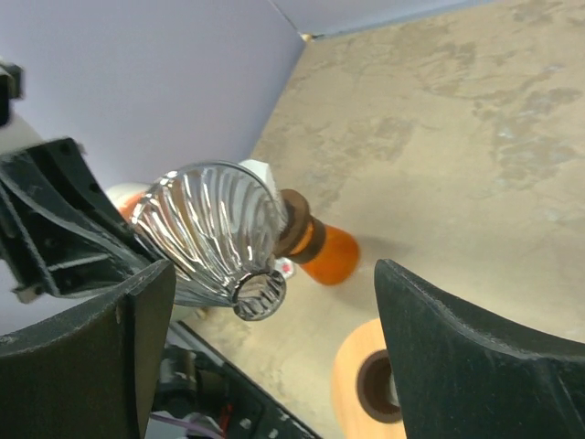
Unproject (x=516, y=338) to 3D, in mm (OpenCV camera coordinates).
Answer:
(42, 23, 76)

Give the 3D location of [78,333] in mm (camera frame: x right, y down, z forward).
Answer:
(-44, 23, 78)

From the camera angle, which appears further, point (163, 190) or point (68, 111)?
point (68, 111)

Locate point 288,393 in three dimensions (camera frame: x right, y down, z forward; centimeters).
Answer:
(-0.7, 25.5, 57.5)

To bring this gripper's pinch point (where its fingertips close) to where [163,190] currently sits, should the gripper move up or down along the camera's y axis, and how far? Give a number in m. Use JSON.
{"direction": "up", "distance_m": 0.035}

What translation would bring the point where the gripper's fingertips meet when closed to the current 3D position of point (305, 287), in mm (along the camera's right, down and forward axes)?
(28, 92, 489)

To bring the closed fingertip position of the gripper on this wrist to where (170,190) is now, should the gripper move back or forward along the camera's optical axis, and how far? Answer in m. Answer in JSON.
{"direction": "forward", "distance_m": 0.090}

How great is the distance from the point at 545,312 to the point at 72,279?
44.3cm

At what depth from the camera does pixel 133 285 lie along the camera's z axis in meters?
0.112

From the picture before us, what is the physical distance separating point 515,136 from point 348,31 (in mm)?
497

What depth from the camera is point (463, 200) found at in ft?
1.735

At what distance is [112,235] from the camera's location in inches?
9.67

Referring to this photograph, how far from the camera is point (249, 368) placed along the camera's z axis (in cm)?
64.4

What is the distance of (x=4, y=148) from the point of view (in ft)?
0.828

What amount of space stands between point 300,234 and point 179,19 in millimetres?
564

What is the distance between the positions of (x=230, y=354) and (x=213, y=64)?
597mm

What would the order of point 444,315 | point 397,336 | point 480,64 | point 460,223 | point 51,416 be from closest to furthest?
point 51,416 < point 444,315 < point 397,336 < point 460,223 < point 480,64

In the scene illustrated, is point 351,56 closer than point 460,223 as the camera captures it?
No

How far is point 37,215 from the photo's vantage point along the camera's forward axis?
0.248 meters

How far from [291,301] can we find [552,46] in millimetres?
517

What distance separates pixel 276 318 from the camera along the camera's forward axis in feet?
2.141

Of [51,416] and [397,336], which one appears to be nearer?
[51,416]

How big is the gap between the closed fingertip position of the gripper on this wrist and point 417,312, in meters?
0.060

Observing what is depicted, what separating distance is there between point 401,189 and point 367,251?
105 millimetres

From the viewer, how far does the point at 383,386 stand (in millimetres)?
367

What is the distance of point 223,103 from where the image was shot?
88.7 centimetres

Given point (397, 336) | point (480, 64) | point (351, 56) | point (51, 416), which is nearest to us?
point (51, 416)
